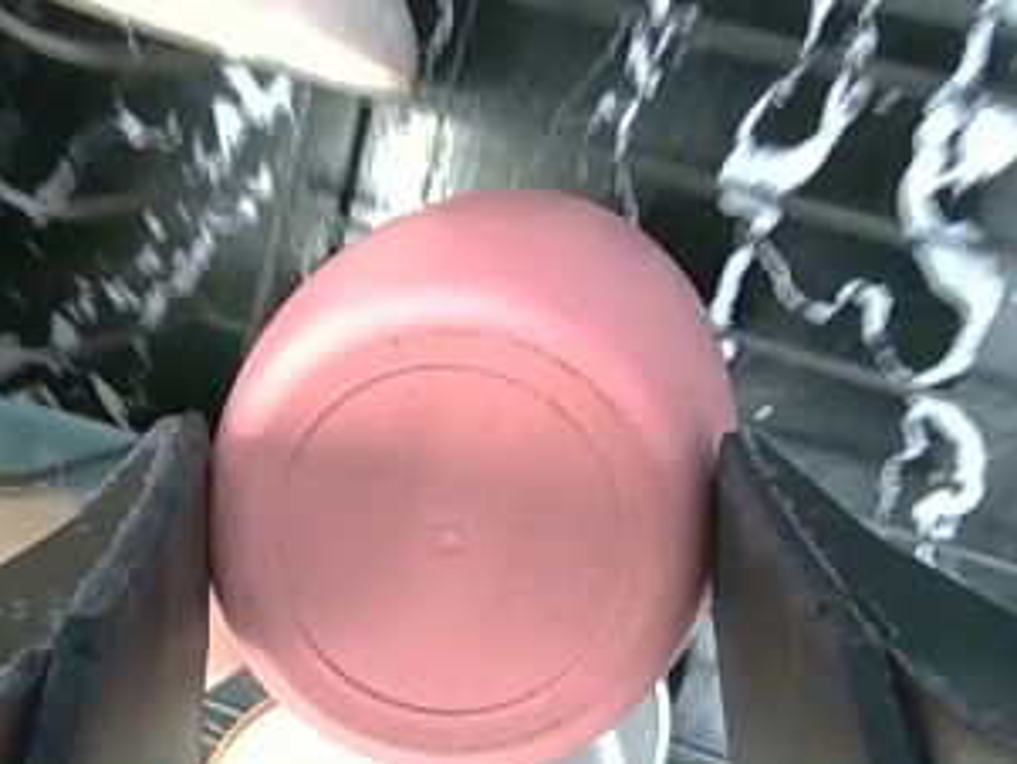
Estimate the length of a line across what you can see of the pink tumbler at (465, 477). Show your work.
Actual size ~ 5.2 cm
Opposite edges: (221, 441), (706, 514)
Apparent size = sqrt((706 - 221)**2 + (514 - 441)**2) = 490 px
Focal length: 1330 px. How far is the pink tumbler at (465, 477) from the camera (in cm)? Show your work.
Depth = focal length * actual size / apparent size = 1330 * 5.2 / 490 = 14.1 cm
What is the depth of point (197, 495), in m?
0.128
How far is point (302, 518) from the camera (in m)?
0.141
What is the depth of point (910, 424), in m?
0.292
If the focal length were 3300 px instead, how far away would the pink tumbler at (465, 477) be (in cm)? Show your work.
Depth = focal length * actual size / apparent size = 3300 * 5.2 / 490 = 35.0 cm
